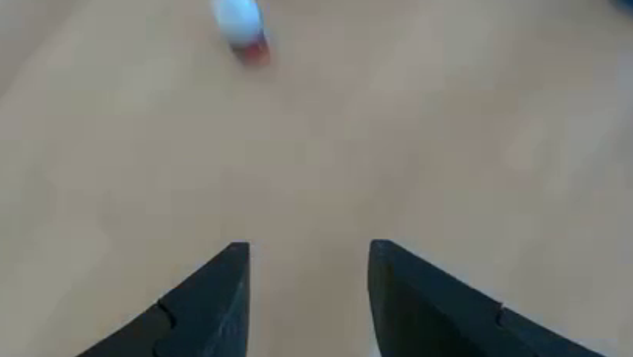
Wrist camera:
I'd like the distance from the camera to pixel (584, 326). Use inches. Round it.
8 inches

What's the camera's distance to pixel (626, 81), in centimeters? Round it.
22 centimeters

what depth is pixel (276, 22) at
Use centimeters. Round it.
24 centimeters

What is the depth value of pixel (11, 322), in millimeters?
215 millimeters

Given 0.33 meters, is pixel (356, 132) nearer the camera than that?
Yes

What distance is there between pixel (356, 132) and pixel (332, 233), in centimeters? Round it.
5 centimeters

